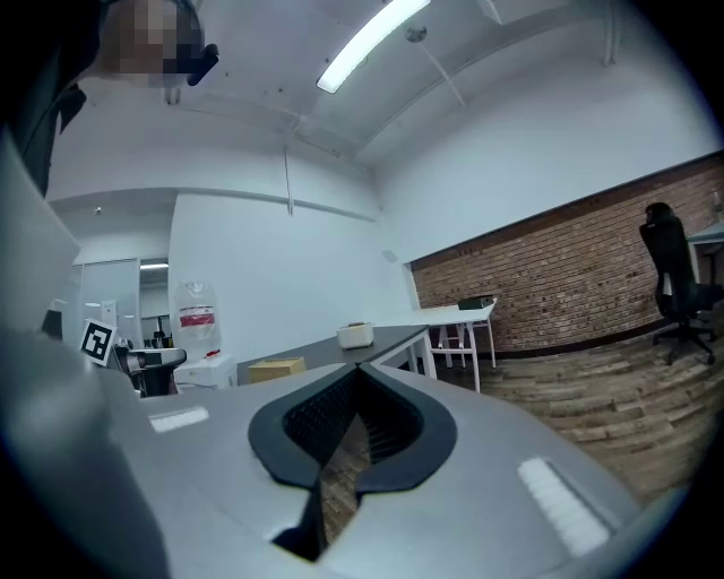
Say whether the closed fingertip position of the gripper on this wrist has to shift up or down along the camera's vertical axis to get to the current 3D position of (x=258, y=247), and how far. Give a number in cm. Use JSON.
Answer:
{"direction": "up", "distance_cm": 35.2}

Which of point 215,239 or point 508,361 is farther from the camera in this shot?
point 508,361

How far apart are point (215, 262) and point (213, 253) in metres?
0.071

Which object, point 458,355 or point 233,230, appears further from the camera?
point 458,355

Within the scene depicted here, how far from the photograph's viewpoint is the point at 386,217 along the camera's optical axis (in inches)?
88.62

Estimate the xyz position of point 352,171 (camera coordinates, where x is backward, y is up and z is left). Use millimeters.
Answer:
(-2080, 1540, 140)

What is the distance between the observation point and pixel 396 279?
7.016ft

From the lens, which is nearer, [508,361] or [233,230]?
[233,230]

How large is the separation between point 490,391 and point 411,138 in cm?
287.9

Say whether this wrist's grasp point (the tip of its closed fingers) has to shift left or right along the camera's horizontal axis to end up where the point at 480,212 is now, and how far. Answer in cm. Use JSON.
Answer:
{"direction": "right", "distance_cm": 114.3}

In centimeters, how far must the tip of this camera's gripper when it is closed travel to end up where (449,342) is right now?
124.9

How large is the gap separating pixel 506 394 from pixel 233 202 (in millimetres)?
2609

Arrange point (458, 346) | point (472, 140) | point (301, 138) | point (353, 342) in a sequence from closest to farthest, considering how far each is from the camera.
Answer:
point (353, 342) → point (458, 346) → point (472, 140) → point (301, 138)

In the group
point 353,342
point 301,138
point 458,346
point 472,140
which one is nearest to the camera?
point 353,342

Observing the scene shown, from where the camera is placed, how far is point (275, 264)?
1284 mm

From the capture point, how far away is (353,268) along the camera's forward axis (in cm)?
179.6

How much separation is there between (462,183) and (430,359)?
169.9cm

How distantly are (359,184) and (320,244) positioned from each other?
1.136 metres

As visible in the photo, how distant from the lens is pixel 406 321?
4.747 feet

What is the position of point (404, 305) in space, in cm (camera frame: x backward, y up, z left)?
(-206.5, -25.5, -51.0)

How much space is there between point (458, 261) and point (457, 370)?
1.164 meters

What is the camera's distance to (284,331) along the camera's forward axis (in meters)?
1.219

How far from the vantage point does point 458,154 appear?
4.690 ft

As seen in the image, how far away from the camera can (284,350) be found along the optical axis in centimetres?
118.6

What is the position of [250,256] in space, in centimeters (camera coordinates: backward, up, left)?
(-116.8, 22.1, 85.4)

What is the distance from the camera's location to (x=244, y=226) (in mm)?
1169

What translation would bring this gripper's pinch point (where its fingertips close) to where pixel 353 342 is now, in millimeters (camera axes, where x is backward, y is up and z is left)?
(-820, -264, 44)
